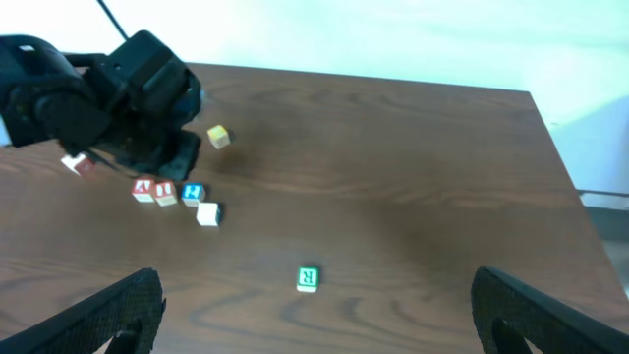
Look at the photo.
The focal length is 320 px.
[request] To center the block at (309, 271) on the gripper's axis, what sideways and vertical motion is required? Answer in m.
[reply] left: 0.006 m and down: 0.270 m
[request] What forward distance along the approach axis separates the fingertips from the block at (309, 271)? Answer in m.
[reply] about 0.315 m
